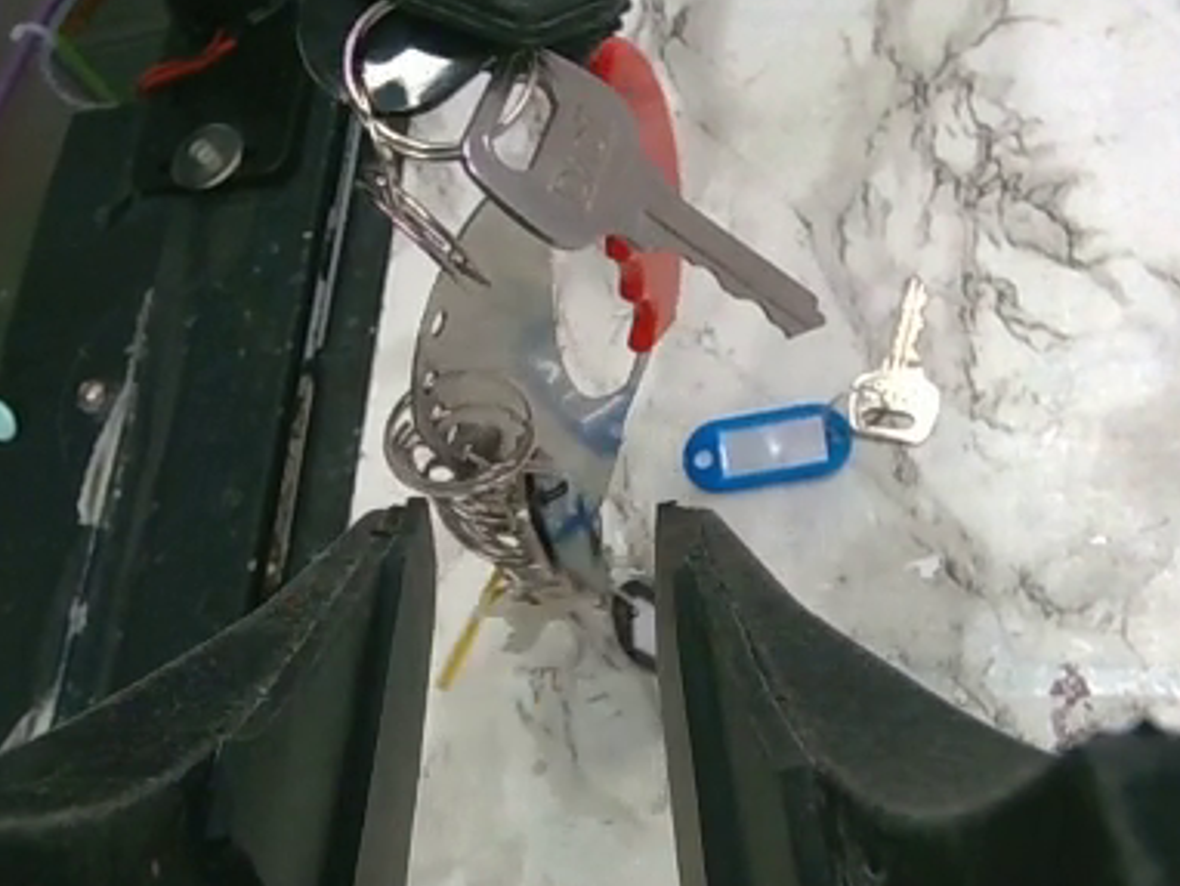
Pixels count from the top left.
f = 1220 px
Query: First claim: the silver key at pixel (588, 186) is not nearer the camera than the blue-tagged key at pixel (786, 446). Second claim: the blue-tagged key at pixel (786, 446) is not nearer the camera than the silver key at pixel (588, 186). Which is mistaken, the second claim or the first claim?
Result: The first claim
Query: Would the blue-tagged key at pixel (786, 446) sit on the left once the photo is rotated through 180 degrees?
Result: Yes
Query: To have a horizontal scan of the image reach the blue-tagged key at pixel (786, 446) before the silver key at pixel (588, 186), should it begin at the left or right edge?
Result: Right
